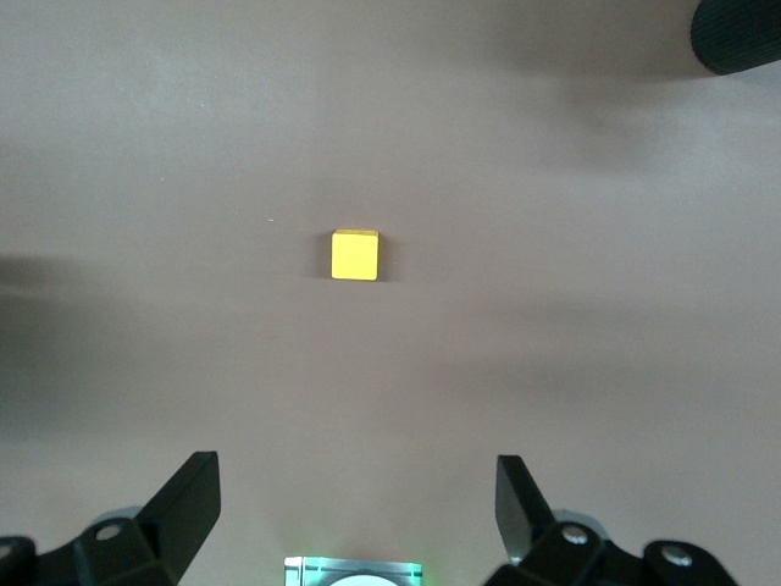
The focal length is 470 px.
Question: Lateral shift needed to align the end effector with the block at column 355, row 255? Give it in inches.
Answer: 1.1 inches left.

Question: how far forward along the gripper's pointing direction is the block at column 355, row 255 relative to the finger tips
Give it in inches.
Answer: 14.2 inches.

